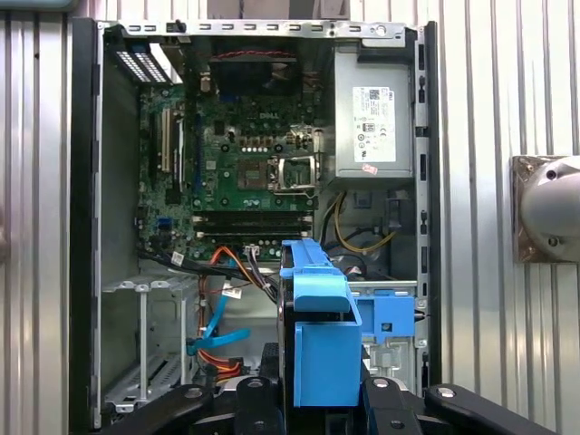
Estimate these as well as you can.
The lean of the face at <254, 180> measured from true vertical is 89 degrees.
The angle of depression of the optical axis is 87 degrees.
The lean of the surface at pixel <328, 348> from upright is 86 degrees.
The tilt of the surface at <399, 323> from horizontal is 0 degrees.
